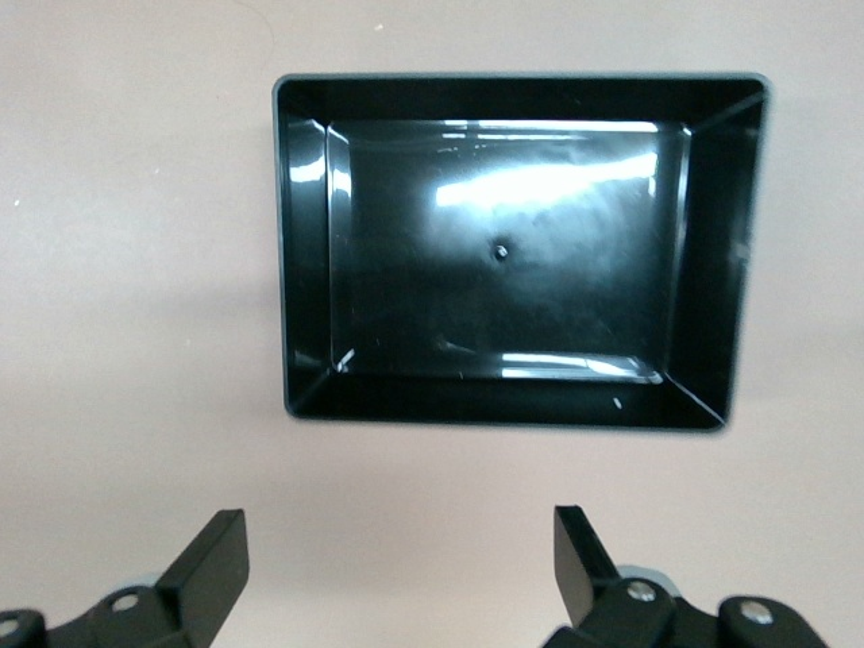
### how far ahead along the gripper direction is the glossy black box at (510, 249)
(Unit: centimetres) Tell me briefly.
29.9 cm.

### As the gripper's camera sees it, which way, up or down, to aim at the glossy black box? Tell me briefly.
Up, in its own frame.

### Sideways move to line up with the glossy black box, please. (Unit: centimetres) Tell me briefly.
Something like 7.9 cm to the right.

